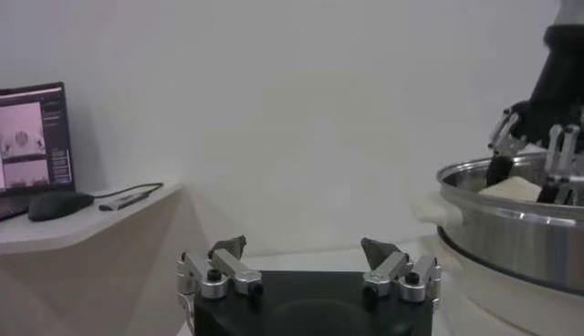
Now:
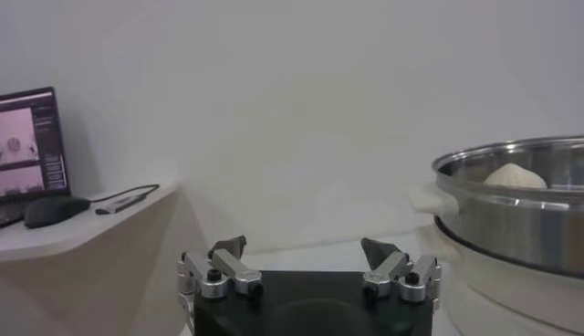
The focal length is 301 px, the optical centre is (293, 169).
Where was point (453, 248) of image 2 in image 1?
[456, 260]
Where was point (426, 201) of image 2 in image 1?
[430, 211]
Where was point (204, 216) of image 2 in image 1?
[206, 217]
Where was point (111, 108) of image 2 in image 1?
[119, 105]
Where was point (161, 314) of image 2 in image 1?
[158, 313]
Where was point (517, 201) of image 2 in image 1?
[522, 215]
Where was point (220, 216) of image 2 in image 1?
[222, 217]
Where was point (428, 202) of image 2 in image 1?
[432, 212]
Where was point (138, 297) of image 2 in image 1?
[136, 294]
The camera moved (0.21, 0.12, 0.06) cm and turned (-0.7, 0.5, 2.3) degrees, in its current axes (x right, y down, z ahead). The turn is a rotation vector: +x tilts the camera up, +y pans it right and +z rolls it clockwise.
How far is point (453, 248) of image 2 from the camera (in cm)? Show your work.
Match in image 1: (456, 260)
Lens distortion: small
Without the rotation = (456, 260) rotated by (0.7, -0.5, -2.3) degrees = (455, 249)
Parallax in x = 455 − 453 = 2 px, too small to triangulate
Depth by eye ≈ 34.9 cm
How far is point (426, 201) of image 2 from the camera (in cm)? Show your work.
Match in image 1: (430, 211)
Lens distortion: small
Without the rotation = (430, 211) rotated by (0.7, -0.5, -2.3) degrees = (428, 202)
Parallax in x = 428 − 426 = 2 px, too small to triangulate
Depth by eye ≈ 35.0 cm
